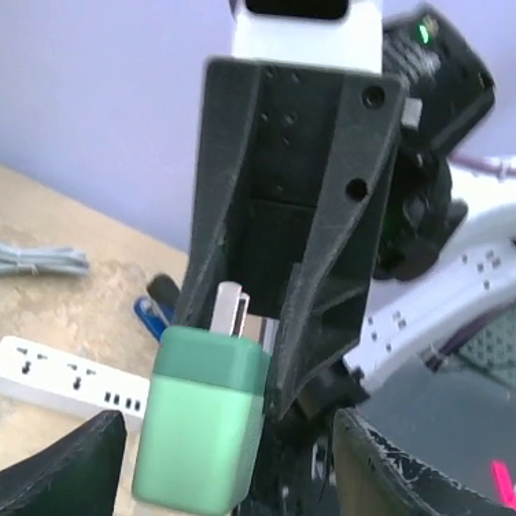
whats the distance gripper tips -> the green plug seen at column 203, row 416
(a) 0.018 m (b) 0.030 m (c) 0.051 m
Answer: (a)
